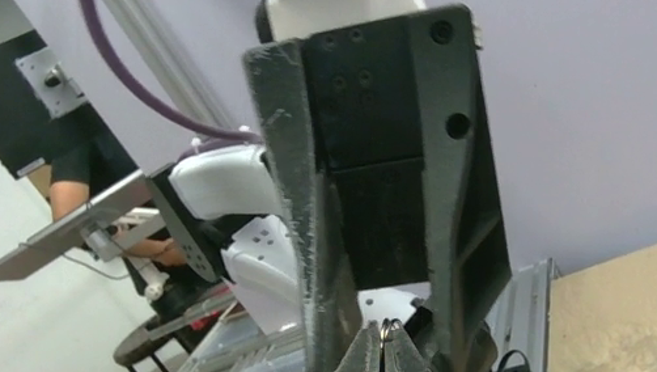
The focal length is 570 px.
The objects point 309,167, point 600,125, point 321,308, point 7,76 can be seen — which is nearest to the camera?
point 321,308

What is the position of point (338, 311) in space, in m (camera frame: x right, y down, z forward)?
(0.003, 0.038, 0.171)

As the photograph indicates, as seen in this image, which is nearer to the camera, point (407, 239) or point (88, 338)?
point (407, 239)

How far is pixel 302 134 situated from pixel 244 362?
0.88m

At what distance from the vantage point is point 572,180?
0.64 m

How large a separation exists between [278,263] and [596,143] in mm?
376

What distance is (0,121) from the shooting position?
1.17 meters

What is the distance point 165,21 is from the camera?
0.76m

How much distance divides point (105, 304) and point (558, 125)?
2655 mm

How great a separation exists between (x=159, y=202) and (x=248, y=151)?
14.6cm

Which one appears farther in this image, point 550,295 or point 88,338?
point 88,338

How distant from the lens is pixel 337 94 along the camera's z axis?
205 millimetres

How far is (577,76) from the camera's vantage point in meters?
0.59

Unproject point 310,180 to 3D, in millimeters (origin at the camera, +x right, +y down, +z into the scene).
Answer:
(-5, -2, 191)

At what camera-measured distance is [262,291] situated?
21.55 inches

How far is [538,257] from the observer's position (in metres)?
0.70

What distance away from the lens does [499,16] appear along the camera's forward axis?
23.61 inches

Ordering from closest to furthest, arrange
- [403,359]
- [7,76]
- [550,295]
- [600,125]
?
1. [403,359]
2. [600,125]
3. [550,295]
4. [7,76]

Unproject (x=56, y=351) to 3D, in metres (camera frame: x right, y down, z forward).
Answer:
(-1.176, 0.727, 2.581)

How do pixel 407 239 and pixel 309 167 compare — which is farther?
pixel 407 239

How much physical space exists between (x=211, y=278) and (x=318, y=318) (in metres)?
0.42

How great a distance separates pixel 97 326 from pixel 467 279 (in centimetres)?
287.9

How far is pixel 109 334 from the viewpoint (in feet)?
9.11
